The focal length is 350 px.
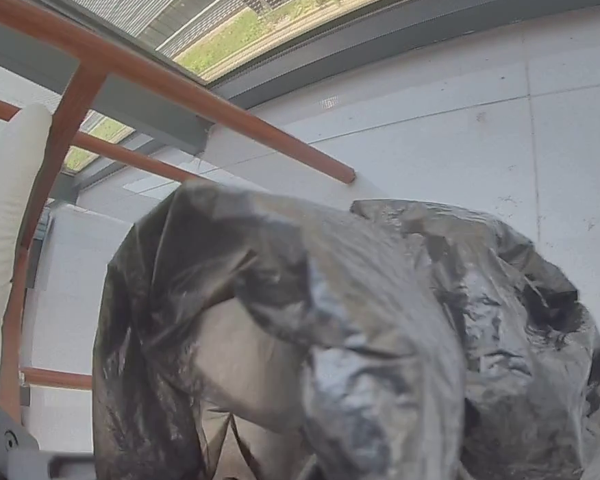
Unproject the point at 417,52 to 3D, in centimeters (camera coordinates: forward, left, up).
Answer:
(52.3, -18.6, 31.5)

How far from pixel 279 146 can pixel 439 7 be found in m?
0.335

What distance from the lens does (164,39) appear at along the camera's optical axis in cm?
77.8

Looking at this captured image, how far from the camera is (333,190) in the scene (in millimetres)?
581

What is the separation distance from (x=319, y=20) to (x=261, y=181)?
0.344m

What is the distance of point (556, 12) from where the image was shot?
36.0 centimetres

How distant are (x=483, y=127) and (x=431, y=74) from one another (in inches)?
5.50

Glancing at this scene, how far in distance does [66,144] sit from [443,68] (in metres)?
0.510

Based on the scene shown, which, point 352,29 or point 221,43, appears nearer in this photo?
point 352,29

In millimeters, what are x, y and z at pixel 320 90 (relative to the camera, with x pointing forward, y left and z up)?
(668, -32, 294)

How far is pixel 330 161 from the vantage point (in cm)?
50.9

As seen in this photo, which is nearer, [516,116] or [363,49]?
[516,116]

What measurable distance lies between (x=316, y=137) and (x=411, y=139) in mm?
202

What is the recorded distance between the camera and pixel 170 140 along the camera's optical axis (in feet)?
2.948

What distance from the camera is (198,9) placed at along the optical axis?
2.201 ft

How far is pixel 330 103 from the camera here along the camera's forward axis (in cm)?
63.7

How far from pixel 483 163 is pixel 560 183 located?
105mm

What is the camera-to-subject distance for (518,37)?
401 mm

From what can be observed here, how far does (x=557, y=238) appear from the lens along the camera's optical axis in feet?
1.076

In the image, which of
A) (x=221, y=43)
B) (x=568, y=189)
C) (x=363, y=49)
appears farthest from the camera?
(x=221, y=43)

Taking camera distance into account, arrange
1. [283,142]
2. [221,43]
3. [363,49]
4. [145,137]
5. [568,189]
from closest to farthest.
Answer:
1. [568,189]
2. [283,142]
3. [363,49]
4. [221,43]
5. [145,137]

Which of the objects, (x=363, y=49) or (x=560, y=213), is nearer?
(x=560, y=213)

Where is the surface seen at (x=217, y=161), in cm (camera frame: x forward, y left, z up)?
(87.0, 20.6, 18.7)
